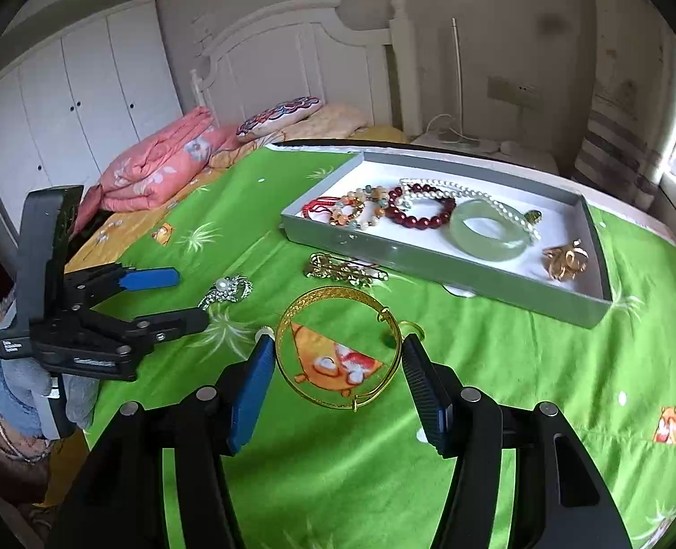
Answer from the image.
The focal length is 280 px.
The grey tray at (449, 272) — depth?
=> 0.188 meters
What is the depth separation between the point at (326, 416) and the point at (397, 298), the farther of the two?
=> 0.055 meters
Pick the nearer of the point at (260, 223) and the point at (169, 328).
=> the point at (169, 328)
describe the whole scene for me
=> A black gripper with blue pads holds a gold-coloured bangle over a table covered in a bright cloth, and another gripper is visible at the left. An open box of bracelets and other jewelry sits toward the back, with a few more pieces lying on the cloth. Behind the table are a bed with pink and orange bedding and a white wardrobe.
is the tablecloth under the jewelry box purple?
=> No, the tablecloth is green.
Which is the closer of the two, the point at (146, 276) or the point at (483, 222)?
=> the point at (146, 276)
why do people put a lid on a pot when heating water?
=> It traps heat and steam, so the water boils faster.
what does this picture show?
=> A gripper holding up a bangle in a bedroom, with assorted jewelry on a table in front of it.
